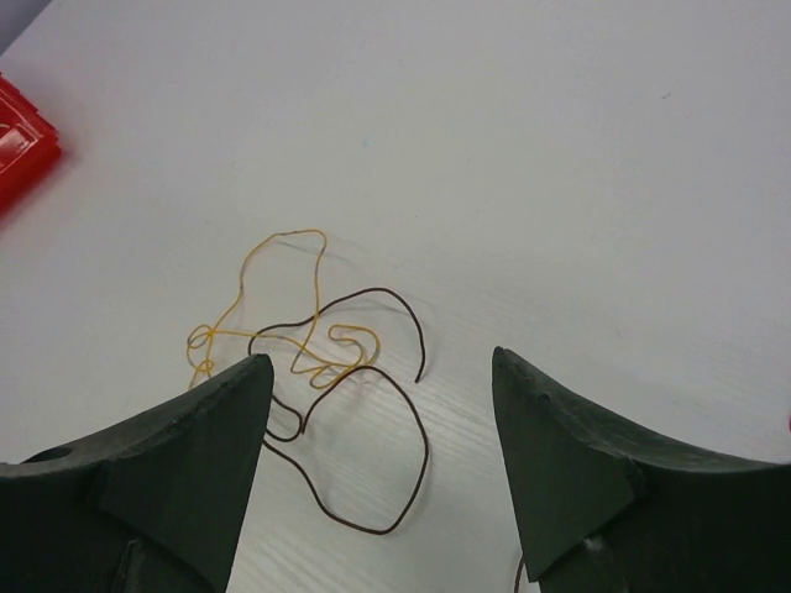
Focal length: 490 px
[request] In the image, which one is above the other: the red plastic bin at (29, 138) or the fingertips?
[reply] the red plastic bin at (29, 138)
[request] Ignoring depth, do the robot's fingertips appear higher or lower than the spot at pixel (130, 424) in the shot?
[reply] higher
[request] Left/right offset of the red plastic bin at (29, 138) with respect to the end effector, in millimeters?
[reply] left 288
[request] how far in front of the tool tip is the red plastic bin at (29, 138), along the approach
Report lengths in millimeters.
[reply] 266
